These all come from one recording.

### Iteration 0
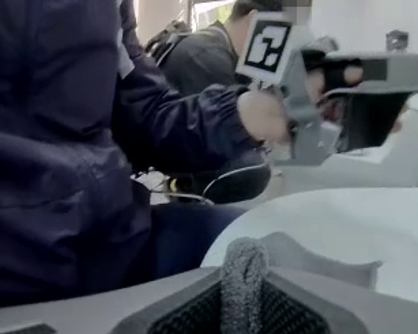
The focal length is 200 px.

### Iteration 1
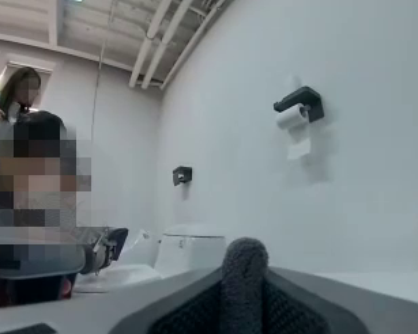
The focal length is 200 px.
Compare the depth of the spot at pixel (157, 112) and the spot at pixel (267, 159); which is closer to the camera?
I'd say the spot at pixel (267, 159).
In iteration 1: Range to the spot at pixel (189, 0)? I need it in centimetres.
Its depth is about 152.6 centimeters.
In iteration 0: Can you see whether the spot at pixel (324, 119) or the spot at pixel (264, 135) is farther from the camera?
The spot at pixel (264, 135) lies farther out.
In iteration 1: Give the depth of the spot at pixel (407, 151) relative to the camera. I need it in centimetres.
It's about 41.2 centimeters away.
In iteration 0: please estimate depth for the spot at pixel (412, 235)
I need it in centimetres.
Approximately 17.4 centimeters.
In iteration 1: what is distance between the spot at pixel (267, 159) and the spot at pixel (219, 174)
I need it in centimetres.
The distance is about 41.6 centimeters.
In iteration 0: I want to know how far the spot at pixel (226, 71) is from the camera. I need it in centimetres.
It's roughly 66.6 centimeters from the lens.
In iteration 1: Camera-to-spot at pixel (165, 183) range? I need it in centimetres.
218.8 centimeters.
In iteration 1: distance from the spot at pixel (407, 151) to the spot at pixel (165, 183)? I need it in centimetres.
I get 205.3 centimeters.
